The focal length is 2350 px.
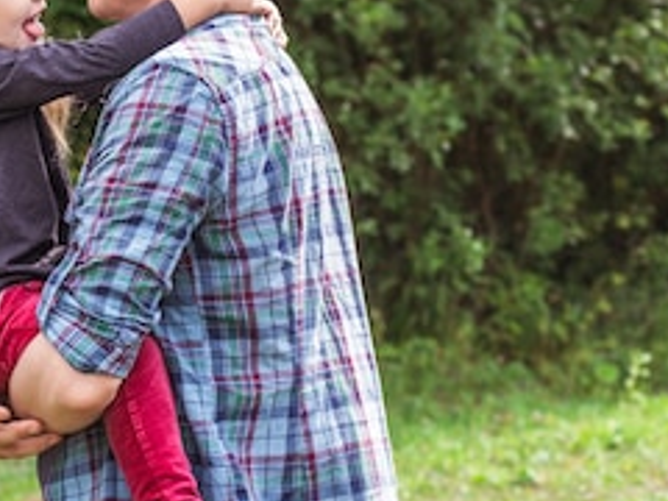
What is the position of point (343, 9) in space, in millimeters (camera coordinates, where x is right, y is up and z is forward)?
(43, 1094, 10720)

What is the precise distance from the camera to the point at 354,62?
1099 centimetres

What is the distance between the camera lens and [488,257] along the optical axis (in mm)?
11562

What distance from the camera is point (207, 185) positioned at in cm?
283

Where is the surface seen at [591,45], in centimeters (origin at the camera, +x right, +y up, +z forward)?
(119, 95, 1104)

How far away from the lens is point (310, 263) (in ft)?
9.74

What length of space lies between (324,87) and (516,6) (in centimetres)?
105

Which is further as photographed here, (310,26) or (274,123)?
(310,26)

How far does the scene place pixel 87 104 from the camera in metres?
3.16

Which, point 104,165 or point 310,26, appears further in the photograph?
point 310,26

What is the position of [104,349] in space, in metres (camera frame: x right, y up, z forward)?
(-0.27, -0.12, 2.81)

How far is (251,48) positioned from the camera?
295 cm

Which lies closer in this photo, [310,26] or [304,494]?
[304,494]

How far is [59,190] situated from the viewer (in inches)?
122

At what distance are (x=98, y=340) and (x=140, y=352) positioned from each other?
0.07 metres

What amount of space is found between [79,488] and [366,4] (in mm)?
7781

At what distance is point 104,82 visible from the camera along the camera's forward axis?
294 centimetres

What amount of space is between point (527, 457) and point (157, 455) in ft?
20.5

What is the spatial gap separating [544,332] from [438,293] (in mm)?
577

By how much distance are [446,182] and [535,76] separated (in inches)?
27.9

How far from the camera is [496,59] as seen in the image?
419 inches
